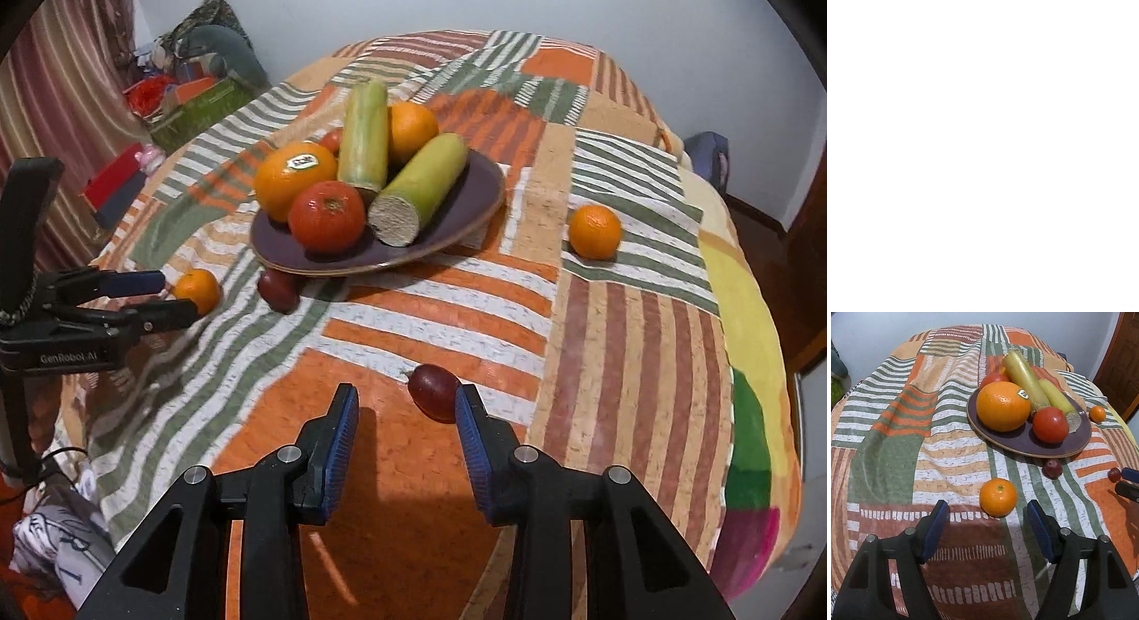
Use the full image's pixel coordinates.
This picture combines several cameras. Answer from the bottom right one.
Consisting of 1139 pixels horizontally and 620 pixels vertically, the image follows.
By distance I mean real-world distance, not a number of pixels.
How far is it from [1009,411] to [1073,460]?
0.107 m

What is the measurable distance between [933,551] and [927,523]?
0.018m

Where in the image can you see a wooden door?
(1130, 366)

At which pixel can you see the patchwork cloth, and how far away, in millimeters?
[893, 445], 162 millimeters

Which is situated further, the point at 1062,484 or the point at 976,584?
the point at 1062,484

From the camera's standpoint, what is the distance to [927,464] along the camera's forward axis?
0.483ft

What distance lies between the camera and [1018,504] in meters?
0.134

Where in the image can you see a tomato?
(1051, 425)

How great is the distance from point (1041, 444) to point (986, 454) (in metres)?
0.070

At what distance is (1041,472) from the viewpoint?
6.03 inches

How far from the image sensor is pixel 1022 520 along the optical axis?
0.126m

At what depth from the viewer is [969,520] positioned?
0.124 metres

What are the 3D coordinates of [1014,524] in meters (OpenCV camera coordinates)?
(0.026, 0.054, 0.124)

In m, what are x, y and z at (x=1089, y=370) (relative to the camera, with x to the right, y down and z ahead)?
(1.488, -1.377, 1.334)

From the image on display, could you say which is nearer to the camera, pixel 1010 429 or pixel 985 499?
pixel 985 499

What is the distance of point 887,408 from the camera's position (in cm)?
17.5

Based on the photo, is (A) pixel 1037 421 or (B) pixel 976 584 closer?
(B) pixel 976 584

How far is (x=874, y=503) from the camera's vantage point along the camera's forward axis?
125 mm

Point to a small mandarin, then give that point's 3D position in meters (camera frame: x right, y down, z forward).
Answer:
(998, 497), at (0.011, 0.026, 0.118)

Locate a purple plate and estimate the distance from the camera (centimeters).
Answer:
(1011, 445), 15.9 centimeters

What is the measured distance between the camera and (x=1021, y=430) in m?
0.185
